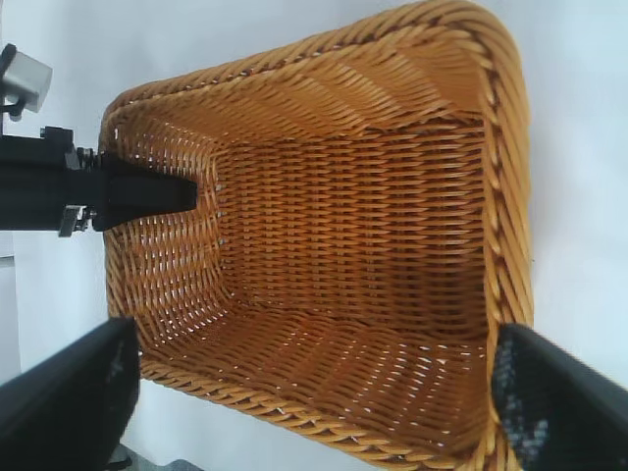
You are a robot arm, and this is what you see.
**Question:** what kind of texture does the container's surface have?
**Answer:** a woven wicker texture

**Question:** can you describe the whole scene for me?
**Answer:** an empty, brown woven basket with a braided rim takes up most of the view, resting on a whitish surface. a black mechanical gripper pokes in from the left over the basket's edge. two blurry dark shapes, probably the camera's own gripper fingers, show at the lower left and lower right.

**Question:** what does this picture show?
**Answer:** a brown wicker basket with nothing in it sits on a pale surface, with a black robot gripper reaching in over its left side.

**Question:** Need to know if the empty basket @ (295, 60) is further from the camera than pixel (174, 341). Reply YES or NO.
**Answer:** NO

